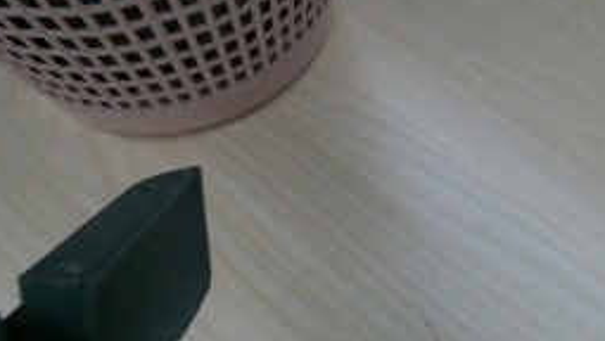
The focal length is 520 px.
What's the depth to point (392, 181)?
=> I'd estimate 26.1 centimeters.
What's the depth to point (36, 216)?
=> I'd estimate 28.0 centimeters.
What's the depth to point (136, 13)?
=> I'd estimate 19.9 centimeters.
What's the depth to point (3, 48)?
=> I'd estimate 22.5 centimeters.
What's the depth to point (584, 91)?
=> I'd estimate 27.1 centimeters.
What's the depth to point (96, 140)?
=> I'd estimate 29.7 centimeters.
